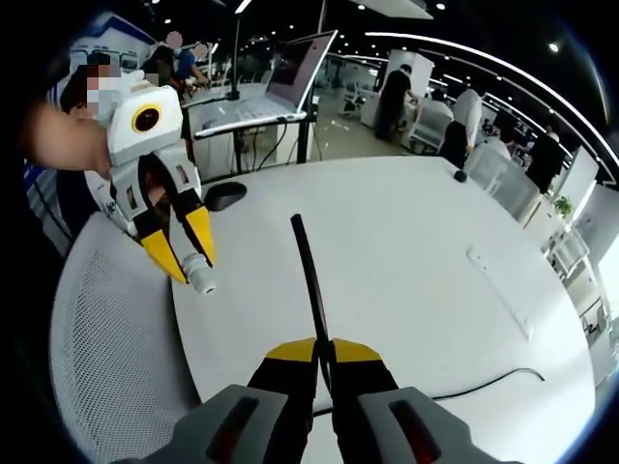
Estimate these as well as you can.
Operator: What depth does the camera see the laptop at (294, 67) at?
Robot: 42 cm
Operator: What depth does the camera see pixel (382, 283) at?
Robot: 32 cm
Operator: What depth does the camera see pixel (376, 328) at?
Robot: 26 cm
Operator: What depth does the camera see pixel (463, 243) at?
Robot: 42 cm
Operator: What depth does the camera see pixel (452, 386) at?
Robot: 20 cm
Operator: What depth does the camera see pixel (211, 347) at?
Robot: 21 cm
